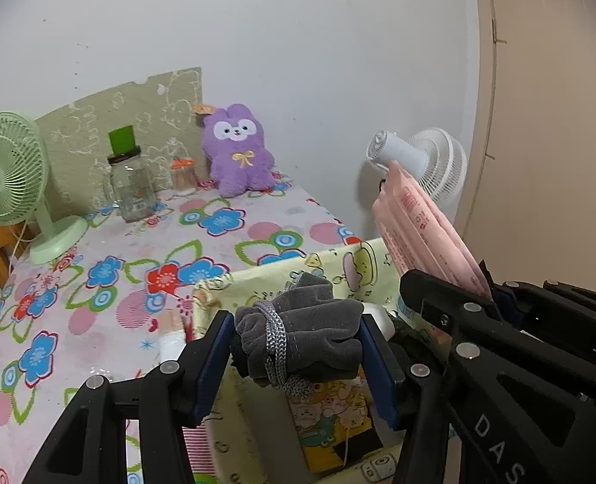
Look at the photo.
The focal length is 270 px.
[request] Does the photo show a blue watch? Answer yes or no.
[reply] No
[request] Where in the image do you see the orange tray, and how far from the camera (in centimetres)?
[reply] No orange tray visible
[request] What's the depth of the pink packet in this frame in centimetres? No need to be exact.
[reply] 11 centimeters
[request] Point to the grey velvet drawstring pouch.
[reply] [303, 342]
[request] Quick one: point [399, 388] or point [219, 221], which is farther out from the camera?
[reply] Point [219, 221]
[request] Give a pixel on a small jar, and its distance along the optical axis in centimetres.
[reply] [184, 172], 51 centimeters
[request] Where in the image can you see the open yellow cartoon-print fabric bin?
[reply] [332, 262]
